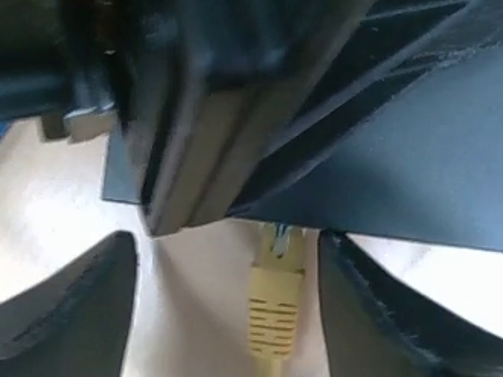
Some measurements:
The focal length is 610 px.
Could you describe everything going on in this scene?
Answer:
A dark, flat-sided object with a straight edge fills the upper part of the view, with black mechanical parts in front of it. Below it, a yellow connector with a ribbed grip sits right at the edge, with a dark finger-like shape on either side. The surface behind is pale and slightly pinkish.
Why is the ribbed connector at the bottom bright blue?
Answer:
It isn't blue; it's yellow.
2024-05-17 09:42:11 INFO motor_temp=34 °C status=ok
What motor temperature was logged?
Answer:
The logged motor temperature was 34 °C.
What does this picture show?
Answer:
It shows a close-up of a yellow ribbed connector at the edge of a dark flat object, with black gripper parts around it.
